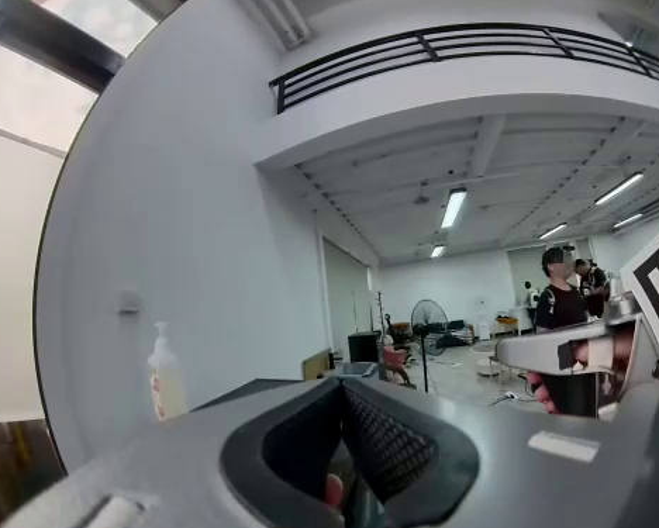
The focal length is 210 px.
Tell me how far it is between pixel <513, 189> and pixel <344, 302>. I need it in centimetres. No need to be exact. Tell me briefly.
The distance from pixel <513, 189> to pixel <344, 302> is 333cm.
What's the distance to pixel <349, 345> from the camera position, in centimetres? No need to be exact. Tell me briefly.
Measured from the camera, pixel <349, 345> is 276cm away.
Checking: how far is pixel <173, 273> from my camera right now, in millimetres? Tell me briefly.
The depth of pixel <173, 273> is 894mm.
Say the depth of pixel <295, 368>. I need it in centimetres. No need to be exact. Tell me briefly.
The range from the camera to pixel <295, 368> is 167cm.
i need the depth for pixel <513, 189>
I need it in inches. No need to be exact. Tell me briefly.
Pixel <513, 189> sits 100in from the camera.
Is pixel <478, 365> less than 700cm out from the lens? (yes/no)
Yes.
